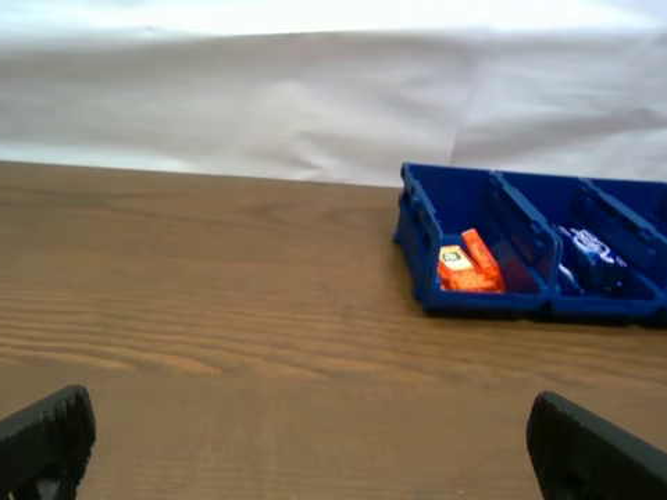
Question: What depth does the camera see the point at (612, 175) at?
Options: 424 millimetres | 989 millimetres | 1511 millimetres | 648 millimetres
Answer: 648 millimetres

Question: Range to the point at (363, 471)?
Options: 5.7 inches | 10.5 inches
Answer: 10.5 inches

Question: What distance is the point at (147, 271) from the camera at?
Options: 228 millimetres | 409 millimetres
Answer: 409 millimetres

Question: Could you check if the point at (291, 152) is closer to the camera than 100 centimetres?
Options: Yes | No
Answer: Yes

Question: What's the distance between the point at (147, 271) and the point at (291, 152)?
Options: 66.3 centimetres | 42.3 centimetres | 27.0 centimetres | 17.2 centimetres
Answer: 27.0 centimetres

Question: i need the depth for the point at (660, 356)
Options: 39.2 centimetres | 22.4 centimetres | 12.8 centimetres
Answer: 39.2 centimetres

